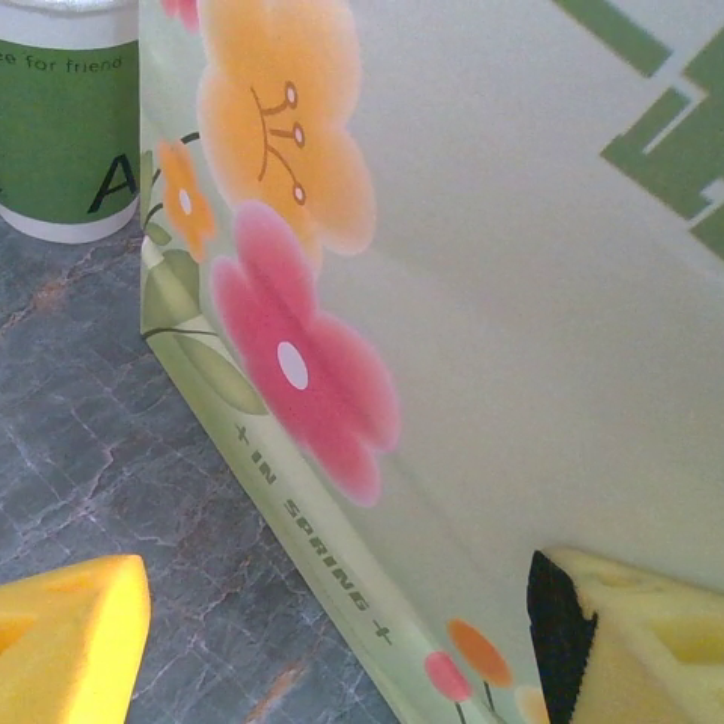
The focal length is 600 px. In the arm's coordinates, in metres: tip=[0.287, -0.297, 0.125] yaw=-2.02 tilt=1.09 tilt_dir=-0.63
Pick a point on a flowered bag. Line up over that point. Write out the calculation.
Flowered bag: at (480, 255)
Spot straight below the gripper: (224, 675)
Error right in the picture ≈ 0.007 m
Error up in the picture ≈ 0.033 m
Picture right, in the arm's axes = (cos(yaw), sin(yaw)) = (cos(-2.02), sin(-2.02)) = (-0.434, -0.901)
Picture up, in the arm's axes = (-sin(yaw), cos(yaw)) = (0.901, -0.434)
Move = error right · picture right + error up · picture up = 0.007 · (-0.434, -0.901) + 0.033 · (0.901, -0.434) = (0.027, -0.021) m
Target = tip + move = (0.287, -0.297) + (0.027, -0.021) = (0.314, -0.318) m
Distance to move = √(0.027² + (-0.021)²) = 0.034 m
Lined up before the move (within 0.02 m)? 0.034 ≥ 0.02, so no
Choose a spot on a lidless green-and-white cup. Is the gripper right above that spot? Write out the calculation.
Lidless green-and-white cup: at (38, 74)
Spot straight below the gripper: (224, 675)
Error right in the picture ≈ -0.086 m
Error up in the picture ≈ 0.147 m
Picture right, in the arm's axes = (cos(yaw), sin(yaw)) = (cos(-2.02), sin(-2.02)) = (-0.434, -0.901)
Picture up, in the arm's axes = (-sin(yaw), cos(yaw)) = (0.901, -0.434)
Move = error right · picture right + error up · picture up = -0.086 · (-0.434, -0.901) + 0.147 · (0.901, -0.434) = (0.170, 0.014) m
Target = tip + move = (0.287, -0.297) + (0.170, 0.014) = (0.457, -0.283) m
Distance to move = √(0.170² + 0.014²) = 0.171 m
Lined up (within 0.02 m)? 0.171 ≥ 0.02, so no
